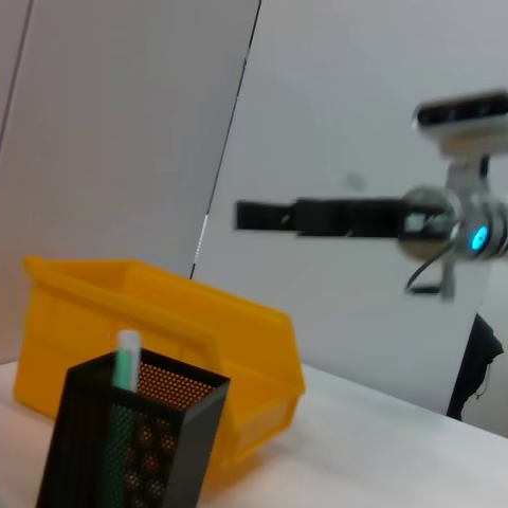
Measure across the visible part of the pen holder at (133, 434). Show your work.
True size: about 9.3 cm
Edges: (57, 414), (211, 449)
Size in the image = sqrt((211 - 57)^2 + (449 - 414)^2) = 158 px
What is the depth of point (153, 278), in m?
0.63
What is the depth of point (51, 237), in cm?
63.1
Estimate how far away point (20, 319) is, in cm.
62.2
